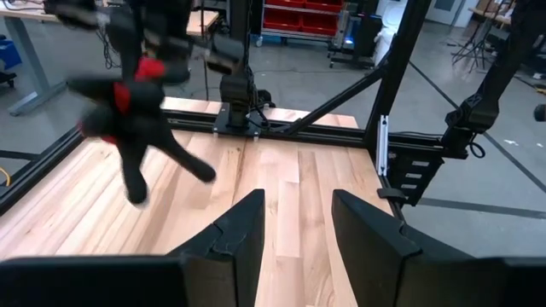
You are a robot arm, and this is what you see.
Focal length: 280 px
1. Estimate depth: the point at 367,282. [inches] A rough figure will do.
3 inches or so.
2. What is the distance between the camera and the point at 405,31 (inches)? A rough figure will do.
It's about 23 inches away.
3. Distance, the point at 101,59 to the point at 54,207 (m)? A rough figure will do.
About 3.44 meters apart.
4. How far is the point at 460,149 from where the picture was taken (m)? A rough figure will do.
I'd say 0.76 meters.
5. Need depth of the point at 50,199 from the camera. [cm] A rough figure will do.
That's 51 centimeters.
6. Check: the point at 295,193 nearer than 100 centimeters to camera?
Yep.
